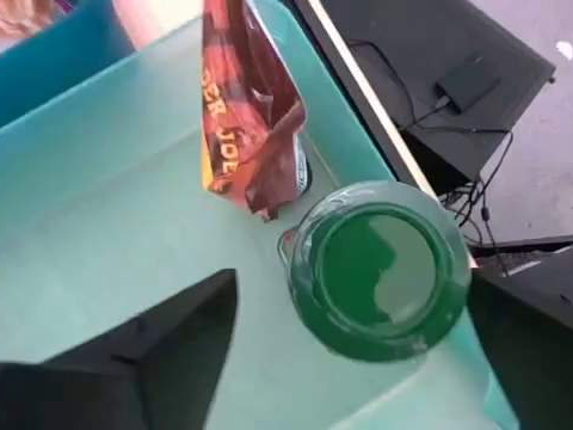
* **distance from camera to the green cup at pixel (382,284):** 4 inches
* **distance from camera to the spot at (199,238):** 8 inches
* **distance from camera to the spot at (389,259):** 4 inches
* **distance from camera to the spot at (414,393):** 7 inches
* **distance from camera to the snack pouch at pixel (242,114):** 4 inches
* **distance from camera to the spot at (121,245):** 8 inches
